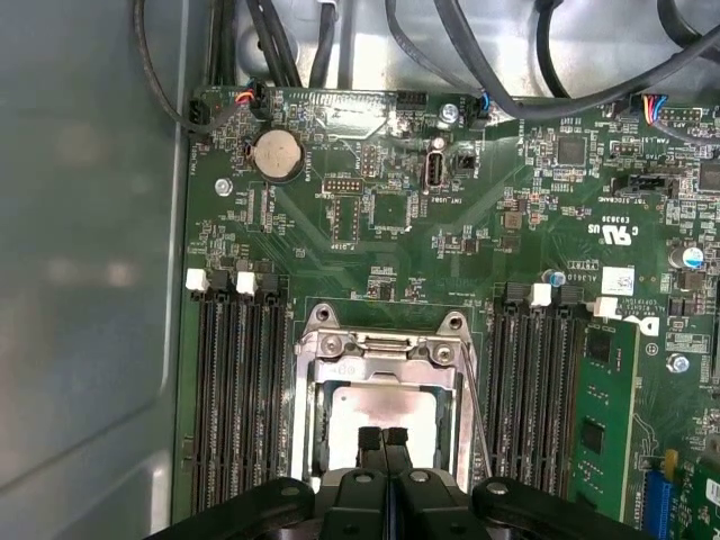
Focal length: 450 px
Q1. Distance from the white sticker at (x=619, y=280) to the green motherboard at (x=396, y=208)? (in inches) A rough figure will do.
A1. 4

